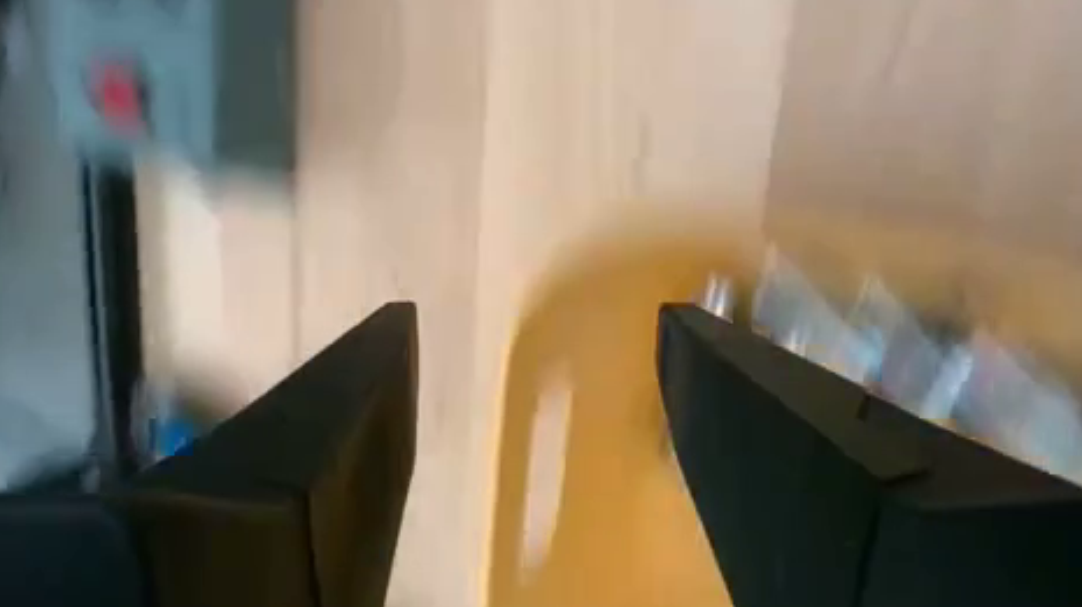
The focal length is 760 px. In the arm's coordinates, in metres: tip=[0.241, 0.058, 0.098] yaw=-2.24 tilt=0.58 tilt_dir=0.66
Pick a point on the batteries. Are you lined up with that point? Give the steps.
Batteries: pixel (894, 356)
Where the gripper would land: (741, 207)
Error right in the image ≈ 0.039 m
Error up in the image ≈ -0.034 m
Image right, in the arm's axes = (cos(yaw), sin(yaw)) = (cos(-2.24), sin(-2.24)) = (-0.620, -0.784)
Image up, in the arm's axes = (-sin(yaw), cos(yaw)) = (0.784, -0.620)
Move = error right · image right + error up · image up = 0.039 · (-0.620, -0.784) + (-0.034) · (0.784, -0.620) = (-0.051, -0.009) m
Goal = tip + move = (0.241, 0.058) + (-0.051, -0.009) = (0.190, 0.049) m
Length of the move = √((-0.051)² + (-0.009)²) = 0.052 m
Lined up (within 0.02 m)? 0.052 ≥ 0.02, so no
